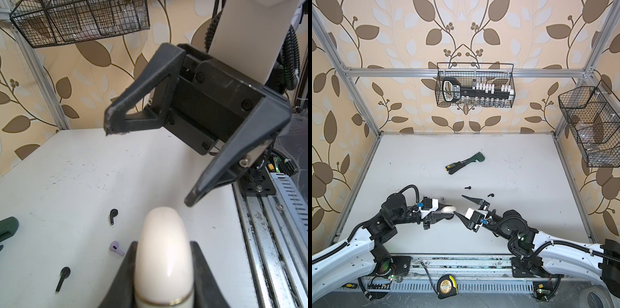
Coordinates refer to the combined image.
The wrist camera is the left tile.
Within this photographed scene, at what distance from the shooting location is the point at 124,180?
474 mm

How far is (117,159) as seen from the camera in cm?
56.0

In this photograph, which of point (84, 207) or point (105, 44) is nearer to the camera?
point (84, 207)

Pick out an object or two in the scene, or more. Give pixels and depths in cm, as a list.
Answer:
- lilac earbud (116, 248): 31.7 cm

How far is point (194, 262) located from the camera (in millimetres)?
77

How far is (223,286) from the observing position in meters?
0.25

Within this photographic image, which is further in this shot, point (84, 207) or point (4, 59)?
point (4, 59)

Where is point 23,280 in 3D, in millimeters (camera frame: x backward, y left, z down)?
(-315, 225, 204)

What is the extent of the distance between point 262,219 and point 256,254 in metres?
0.07

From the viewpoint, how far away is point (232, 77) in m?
0.12

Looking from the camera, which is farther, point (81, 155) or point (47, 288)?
point (81, 155)

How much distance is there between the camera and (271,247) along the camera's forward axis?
277 mm

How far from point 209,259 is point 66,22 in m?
0.76

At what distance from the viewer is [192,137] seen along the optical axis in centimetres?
15.7

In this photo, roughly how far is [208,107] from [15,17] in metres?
0.79

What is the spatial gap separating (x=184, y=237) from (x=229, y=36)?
0.13 m

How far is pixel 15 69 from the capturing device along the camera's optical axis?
677 mm

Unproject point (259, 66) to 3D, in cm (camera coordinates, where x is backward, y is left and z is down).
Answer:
(-11.9, -7.6, -5.9)
